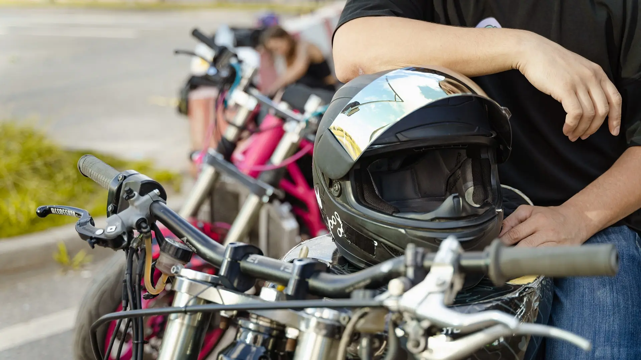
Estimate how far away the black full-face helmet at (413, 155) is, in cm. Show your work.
Opposite edges: (400, 68), (400, 255)
Physical size ~ 28.0 cm
Size in the image = 255 - 68 = 187 px
Focal length ~ 1450 px
Depth = focal length * physical size / size in the image = 1450 * 28.0 / 187 = 217.1 cm
